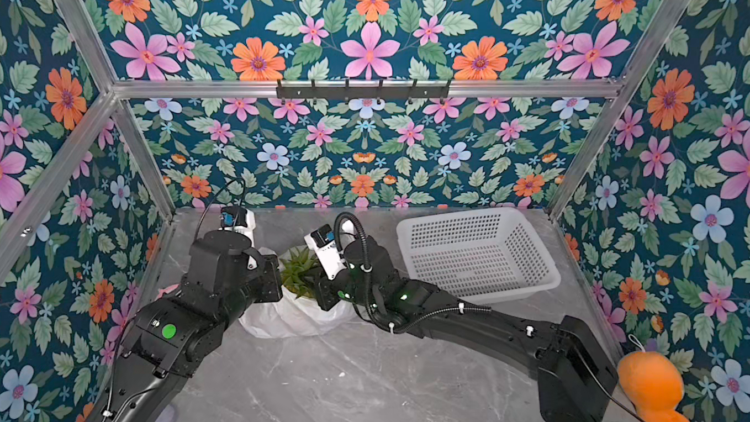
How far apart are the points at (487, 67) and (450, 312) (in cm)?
64.2
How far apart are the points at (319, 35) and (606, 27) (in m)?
0.609
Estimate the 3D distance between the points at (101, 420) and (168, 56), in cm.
79.3
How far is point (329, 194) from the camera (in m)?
1.218
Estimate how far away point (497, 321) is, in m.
0.538
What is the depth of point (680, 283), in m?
0.827
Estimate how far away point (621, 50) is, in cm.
89.6
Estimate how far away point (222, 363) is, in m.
0.931
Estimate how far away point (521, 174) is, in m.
1.167
